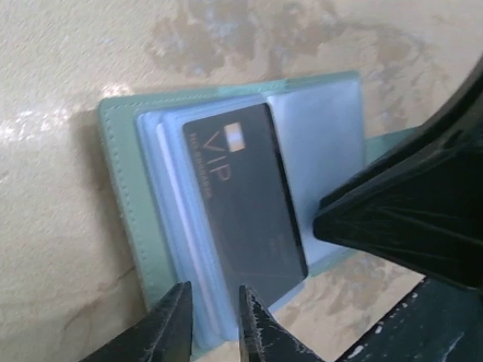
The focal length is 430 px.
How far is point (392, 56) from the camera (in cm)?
27.7
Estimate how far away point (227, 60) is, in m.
0.19
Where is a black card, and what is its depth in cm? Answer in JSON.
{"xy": [234, 147], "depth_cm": 17.4}
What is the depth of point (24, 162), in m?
0.14
